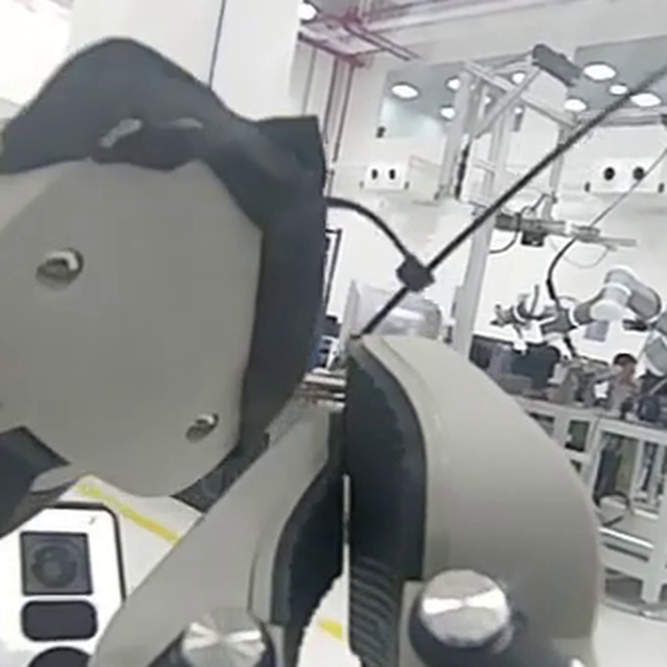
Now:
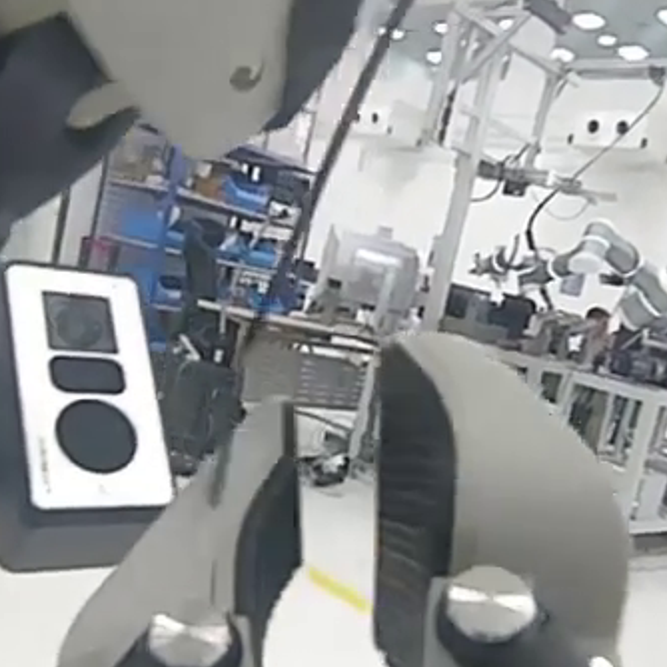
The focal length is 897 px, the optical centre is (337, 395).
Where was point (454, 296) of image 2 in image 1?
[477, 347]
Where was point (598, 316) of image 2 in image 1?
[623, 362]
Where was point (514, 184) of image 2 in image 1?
[532, 234]
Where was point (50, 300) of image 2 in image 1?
moved
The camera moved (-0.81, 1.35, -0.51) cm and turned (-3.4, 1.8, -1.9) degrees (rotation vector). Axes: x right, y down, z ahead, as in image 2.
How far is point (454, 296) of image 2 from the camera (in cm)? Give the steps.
Match in image 1: (477, 347)
Lens distortion: small
Without the rotation = (477, 347) rotated by (3.4, -1.8, 1.9) degrees = (451, 298)
Parallax in x = 451 − 454 = -3 px, too small to triangulate
Depth by eye ≈ 485.2 cm
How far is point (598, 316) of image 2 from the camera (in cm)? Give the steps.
Match in image 1: (623, 362)
Lens distortion: small
Without the rotation = (623, 362) rotated by (3.4, -1.8, 1.9) degrees = (595, 318)
Parallax in x = 595 − 598 = -3 px, too small to triangulate
Depth by eye ≈ 435.1 cm
